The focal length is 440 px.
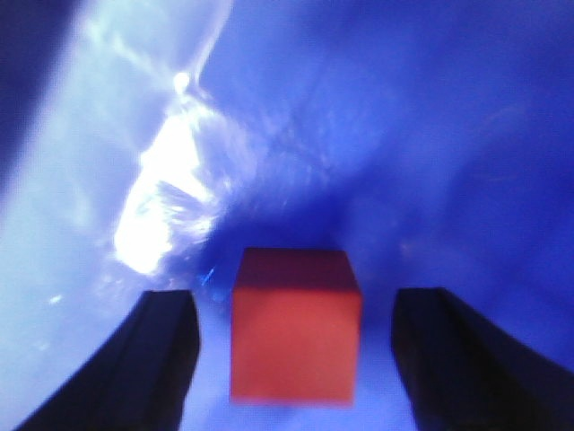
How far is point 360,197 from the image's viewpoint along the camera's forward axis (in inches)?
6.39

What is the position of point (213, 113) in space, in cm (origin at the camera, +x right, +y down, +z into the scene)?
(-2.6, -3.0, 15.5)

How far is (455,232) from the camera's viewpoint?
0.543ft

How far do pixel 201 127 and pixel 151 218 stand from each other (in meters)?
0.038

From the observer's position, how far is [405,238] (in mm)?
166

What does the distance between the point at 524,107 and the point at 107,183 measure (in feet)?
0.492

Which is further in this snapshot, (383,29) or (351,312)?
(383,29)

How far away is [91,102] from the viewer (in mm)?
154

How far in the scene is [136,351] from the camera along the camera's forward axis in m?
0.085

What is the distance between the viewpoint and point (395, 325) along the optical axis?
0.360 feet

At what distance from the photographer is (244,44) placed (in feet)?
0.495

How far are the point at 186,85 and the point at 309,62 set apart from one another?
0.043m

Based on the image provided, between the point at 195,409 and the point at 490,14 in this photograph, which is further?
the point at 195,409

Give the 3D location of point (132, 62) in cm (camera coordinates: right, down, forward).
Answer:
(-5.2, -4.7, 15.1)

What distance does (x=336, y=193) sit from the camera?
16.2cm

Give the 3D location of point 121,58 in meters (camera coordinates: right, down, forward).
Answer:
(-0.056, -0.048, 0.151)

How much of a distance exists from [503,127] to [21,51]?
0.166 metres

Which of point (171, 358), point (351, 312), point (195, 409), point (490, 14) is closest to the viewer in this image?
point (171, 358)

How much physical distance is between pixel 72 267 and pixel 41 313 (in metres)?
0.023

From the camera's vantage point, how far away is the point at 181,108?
0.155 metres

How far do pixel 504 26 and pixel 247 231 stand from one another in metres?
0.113

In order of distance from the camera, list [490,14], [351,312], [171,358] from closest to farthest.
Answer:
[171,358] < [351,312] < [490,14]

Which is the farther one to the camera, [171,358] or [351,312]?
[351,312]
